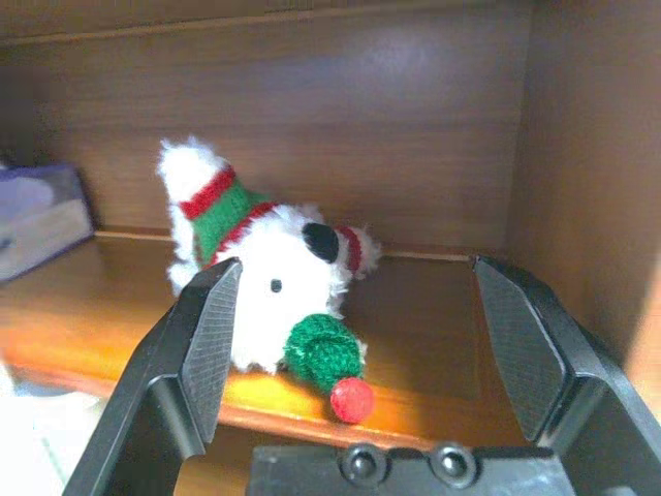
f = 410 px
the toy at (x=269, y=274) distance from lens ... 19.9 cm
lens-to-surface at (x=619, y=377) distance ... 7.1 cm
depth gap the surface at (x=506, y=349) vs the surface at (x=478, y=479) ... 3.5 cm
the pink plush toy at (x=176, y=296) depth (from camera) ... Not in frame
